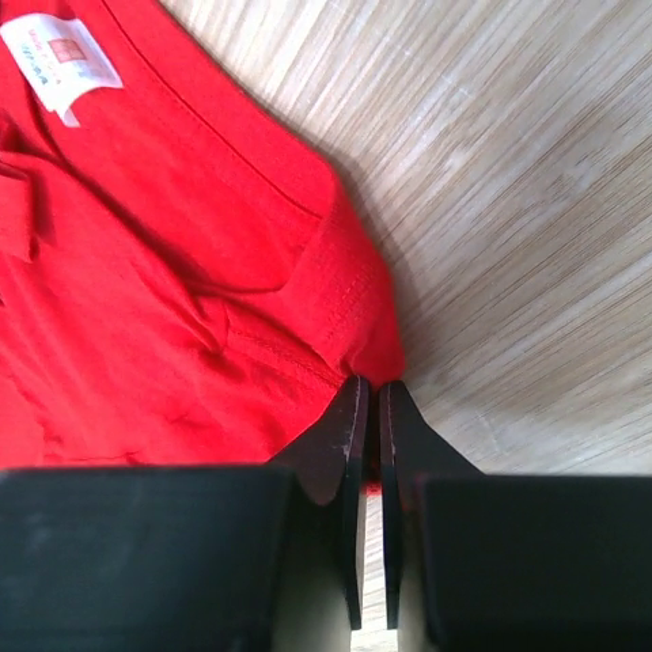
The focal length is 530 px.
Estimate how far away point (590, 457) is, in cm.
13.1
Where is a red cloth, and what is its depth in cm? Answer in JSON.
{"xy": [167, 272], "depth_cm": 17.3}
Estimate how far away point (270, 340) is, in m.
0.16
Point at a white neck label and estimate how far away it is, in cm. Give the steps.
Location: (64, 64)
Opposite edges: (30, 82), (93, 40)
Apparent span = √((93 - 30)² + (82 - 40)²) = 76 px
Physical span ≈ 2.1 cm
Distance = focal length · physical span / apparent span = 530 · 2.1 / 76 = 14.6 cm
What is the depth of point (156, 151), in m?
0.16
